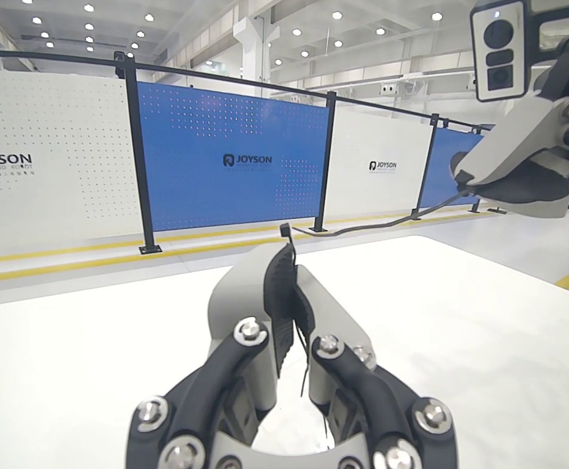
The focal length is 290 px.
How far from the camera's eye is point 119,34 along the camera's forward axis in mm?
5850

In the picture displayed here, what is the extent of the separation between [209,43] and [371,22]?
292.0 centimetres

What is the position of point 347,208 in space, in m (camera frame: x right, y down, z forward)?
(0.632, -0.252, 2.945)

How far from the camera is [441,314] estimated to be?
1.303ft

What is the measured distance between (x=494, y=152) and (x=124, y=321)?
397 mm

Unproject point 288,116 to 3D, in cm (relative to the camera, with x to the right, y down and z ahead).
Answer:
(3.1, -90.3, 232.5)

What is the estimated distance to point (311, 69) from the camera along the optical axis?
5.849 metres

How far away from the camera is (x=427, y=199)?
3410mm

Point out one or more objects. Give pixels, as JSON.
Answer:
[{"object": "strap", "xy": [394, 222]}]

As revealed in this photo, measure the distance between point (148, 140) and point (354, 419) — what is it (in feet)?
7.019

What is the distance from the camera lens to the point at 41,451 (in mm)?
186

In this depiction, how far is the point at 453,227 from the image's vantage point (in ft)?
10.525

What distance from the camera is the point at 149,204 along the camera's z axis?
6.587 feet

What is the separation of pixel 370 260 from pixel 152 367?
1.388 ft

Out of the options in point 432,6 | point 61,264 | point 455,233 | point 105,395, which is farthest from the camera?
point 432,6

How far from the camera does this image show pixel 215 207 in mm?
2262

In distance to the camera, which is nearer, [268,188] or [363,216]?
[268,188]

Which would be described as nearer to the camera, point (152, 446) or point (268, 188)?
point (152, 446)
